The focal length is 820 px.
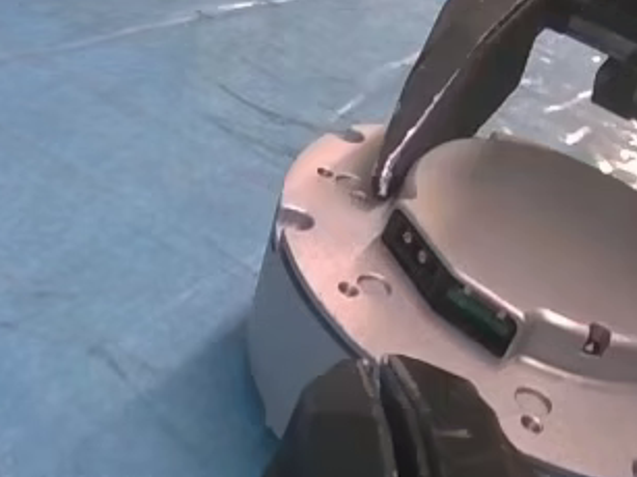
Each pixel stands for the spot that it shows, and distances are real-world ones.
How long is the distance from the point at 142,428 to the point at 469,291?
0.189ft

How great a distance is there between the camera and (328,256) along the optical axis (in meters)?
0.13

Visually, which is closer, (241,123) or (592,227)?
(592,227)

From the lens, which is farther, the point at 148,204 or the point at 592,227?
the point at 148,204

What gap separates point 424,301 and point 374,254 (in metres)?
0.01

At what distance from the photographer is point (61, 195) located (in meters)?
0.18

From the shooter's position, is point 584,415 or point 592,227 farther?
point 592,227

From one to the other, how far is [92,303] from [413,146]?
0.07m

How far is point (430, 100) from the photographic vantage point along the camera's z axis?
0.15m

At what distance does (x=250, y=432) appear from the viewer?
0.14m

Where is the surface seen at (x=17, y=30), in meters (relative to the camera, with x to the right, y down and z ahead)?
(-0.089, -0.061, 0.245)

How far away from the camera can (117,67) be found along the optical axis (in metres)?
0.24

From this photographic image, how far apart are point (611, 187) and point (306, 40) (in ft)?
0.56

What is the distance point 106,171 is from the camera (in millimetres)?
195

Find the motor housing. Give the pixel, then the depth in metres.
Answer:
[303, 330], 0.122 metres

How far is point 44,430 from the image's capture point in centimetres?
12.6

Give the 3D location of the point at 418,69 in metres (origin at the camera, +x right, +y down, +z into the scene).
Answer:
(0.018, -0.030, 0.151)

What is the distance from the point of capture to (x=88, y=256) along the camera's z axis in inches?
6.52
